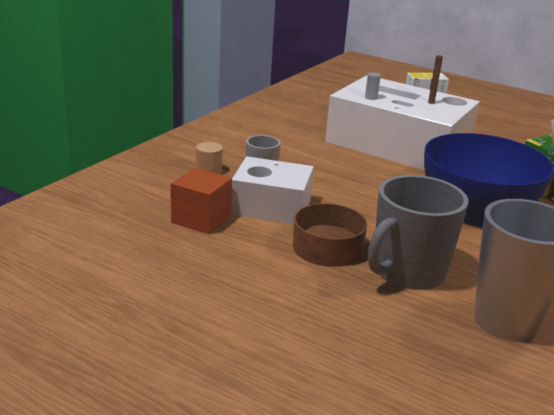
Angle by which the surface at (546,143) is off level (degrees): 0
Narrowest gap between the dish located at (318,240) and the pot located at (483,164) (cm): 11.0
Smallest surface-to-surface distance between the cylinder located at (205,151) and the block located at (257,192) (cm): 4.8
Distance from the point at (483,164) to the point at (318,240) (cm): 29.7
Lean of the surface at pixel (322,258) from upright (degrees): 2
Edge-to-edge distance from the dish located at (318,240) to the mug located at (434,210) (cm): 1.1
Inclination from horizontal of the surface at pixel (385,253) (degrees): 85
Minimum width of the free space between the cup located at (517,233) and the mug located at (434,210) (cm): 2.9
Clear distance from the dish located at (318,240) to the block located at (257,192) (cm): 1.3
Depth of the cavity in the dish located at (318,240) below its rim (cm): 2.5
